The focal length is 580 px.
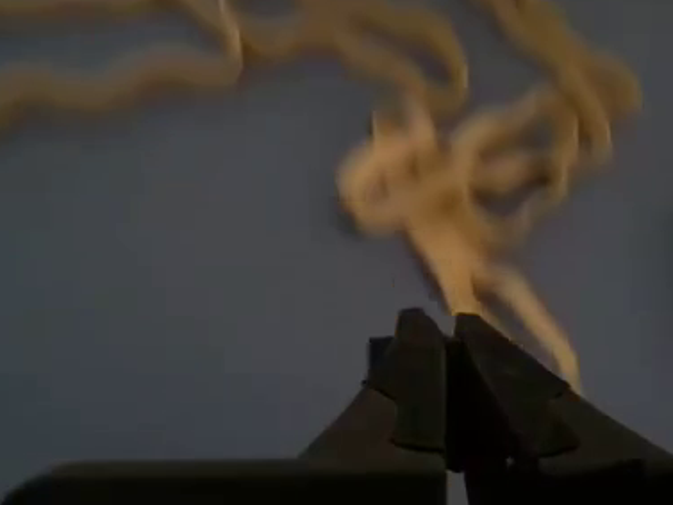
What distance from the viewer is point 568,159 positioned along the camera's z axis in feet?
1.06

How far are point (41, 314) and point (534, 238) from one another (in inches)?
9.14

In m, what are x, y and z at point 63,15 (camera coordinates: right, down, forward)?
(-0.121, -0.106, 0.270)

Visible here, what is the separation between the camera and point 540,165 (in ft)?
1.03

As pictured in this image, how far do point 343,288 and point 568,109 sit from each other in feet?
0.65

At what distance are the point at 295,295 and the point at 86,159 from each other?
10.1cm

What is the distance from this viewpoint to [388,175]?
264mm

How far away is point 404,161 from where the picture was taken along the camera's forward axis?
26.9 centimetres

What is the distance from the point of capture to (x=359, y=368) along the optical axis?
0.807ft

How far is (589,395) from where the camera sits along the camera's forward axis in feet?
0.91

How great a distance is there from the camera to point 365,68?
12.40 inches

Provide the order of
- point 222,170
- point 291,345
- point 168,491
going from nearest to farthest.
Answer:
point 168,491
point 291,345
point 222,170

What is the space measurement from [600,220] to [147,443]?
0.872ft

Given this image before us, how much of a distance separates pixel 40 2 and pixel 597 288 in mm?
306

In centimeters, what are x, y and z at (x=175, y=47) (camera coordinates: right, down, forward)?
(-7.5, -9.8, 28.2)

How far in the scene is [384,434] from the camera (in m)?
0.06

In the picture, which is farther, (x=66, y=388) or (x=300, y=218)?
(x=300, y=218)

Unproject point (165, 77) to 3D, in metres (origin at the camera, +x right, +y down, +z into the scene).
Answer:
(-0.078, -0.081, 0.274)

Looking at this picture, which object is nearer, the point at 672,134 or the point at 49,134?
the point at 49,134

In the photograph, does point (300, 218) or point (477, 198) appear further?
point (477, 198)

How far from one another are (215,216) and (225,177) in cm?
2.0

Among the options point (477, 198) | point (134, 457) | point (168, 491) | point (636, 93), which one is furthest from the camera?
point (636, 93)

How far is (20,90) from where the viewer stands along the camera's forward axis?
250mm
